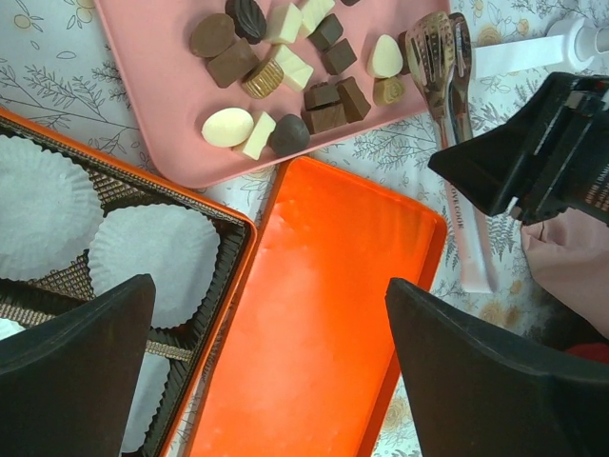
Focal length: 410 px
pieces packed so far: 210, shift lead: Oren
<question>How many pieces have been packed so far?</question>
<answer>210 pieces have been packed so far.</answer>
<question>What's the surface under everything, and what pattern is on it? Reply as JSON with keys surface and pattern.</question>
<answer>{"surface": "light-coloured tabletop or table covering", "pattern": "botanical print"}</answer>
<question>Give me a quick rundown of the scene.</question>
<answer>A pink tray holds assorted dark, milk and white chocolate pieces. Beside it are an open box with white paper liners and an empty bright orange tray or lid. A pair of tongs is at the upper right, next to a black robotic gripper, and everything sits on a botanical-print surface.</answer>
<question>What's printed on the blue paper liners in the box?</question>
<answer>The liners are white and look plain.</answer>
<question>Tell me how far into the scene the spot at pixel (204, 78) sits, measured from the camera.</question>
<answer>around 29.9 cm</answer>
